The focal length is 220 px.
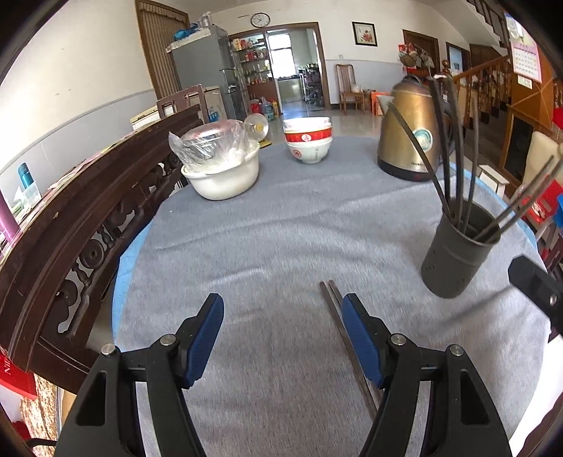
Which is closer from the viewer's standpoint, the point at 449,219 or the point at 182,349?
the point at 182,349

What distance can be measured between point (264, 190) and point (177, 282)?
0.258 meters

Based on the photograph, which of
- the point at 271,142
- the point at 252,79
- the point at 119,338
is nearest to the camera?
the point at 119,338

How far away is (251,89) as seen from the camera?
11.266 feet

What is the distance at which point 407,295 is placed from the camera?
22.3cm

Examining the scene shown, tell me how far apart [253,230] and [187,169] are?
207mm

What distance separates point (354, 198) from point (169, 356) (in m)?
0.382

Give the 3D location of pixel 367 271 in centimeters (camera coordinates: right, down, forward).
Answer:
(11.1, 3.8, 26.1)

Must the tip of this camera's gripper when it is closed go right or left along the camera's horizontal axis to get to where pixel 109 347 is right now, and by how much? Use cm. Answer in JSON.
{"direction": "left", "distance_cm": 6.8}

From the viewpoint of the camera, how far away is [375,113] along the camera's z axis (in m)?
3.226

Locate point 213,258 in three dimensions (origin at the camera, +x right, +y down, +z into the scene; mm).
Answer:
(-106, 27, 325)

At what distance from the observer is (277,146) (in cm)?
64.9

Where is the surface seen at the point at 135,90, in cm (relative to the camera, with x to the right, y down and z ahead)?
(-139.2, -145.1, 133.3)

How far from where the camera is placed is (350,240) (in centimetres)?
30.5

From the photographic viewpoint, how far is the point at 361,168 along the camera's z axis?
46.4 centimetres

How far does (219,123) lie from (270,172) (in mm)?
178

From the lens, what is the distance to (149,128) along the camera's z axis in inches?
17.57

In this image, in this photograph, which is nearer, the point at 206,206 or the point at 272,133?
the point at 206,206

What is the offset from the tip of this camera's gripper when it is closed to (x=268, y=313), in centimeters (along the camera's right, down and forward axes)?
(-1.4, 4.9, 11.4)

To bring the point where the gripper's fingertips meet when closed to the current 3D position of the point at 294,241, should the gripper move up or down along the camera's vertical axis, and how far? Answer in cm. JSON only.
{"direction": "up", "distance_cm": 3.4}

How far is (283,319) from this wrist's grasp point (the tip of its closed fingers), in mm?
118

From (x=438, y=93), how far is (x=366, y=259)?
222 mm

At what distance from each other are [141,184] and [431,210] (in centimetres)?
64.9

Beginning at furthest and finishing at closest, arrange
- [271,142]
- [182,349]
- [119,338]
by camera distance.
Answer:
1. [271,142]
2. [119,338]
3. [182,349]

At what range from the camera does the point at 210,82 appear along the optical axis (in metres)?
2.059

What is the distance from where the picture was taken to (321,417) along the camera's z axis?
0.148m

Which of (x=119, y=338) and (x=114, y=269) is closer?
(x=119, y=338)
